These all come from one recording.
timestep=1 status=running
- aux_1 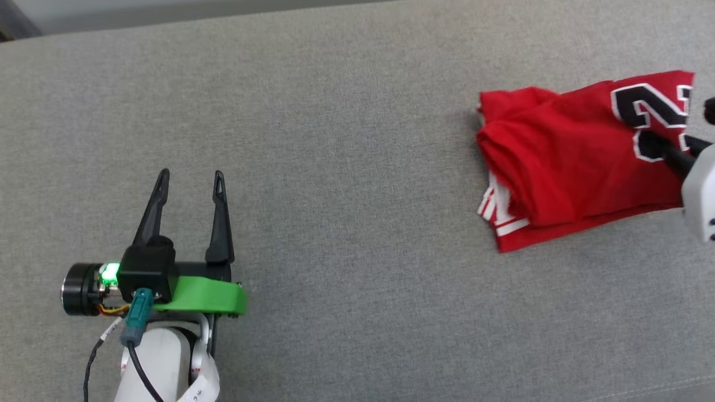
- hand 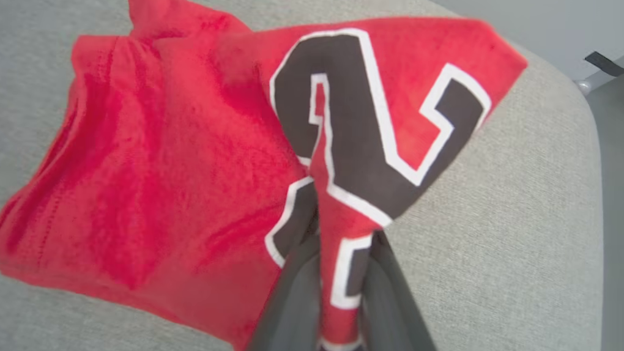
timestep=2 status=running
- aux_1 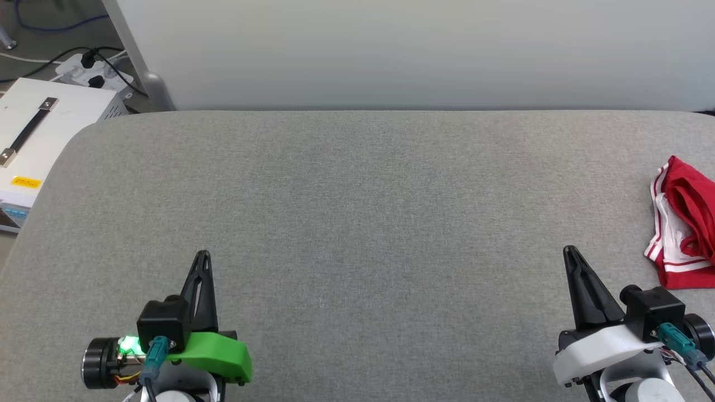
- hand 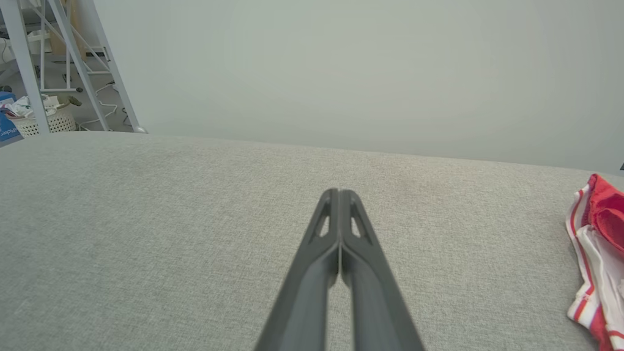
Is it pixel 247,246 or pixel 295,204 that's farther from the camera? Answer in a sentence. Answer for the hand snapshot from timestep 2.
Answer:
It would be pixel 295,204.
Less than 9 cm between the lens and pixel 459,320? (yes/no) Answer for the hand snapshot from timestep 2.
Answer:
No.
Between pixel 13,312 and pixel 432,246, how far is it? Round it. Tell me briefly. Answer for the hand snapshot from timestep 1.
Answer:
Estimated: 25 cm.
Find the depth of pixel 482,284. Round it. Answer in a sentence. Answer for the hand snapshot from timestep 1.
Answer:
I'd estimate 21 cm.
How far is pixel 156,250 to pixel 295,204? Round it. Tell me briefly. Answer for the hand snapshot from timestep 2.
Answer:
roughly 14 cm
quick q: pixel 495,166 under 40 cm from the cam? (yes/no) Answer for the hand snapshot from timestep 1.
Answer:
Yes.
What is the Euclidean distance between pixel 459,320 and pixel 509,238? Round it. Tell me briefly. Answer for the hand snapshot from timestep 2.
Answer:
About 11 cm, straight-line.
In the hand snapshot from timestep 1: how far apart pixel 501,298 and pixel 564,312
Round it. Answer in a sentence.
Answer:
It's about 7 cm.
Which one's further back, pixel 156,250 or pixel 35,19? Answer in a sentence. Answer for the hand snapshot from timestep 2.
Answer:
Pixel 35,19 is further.
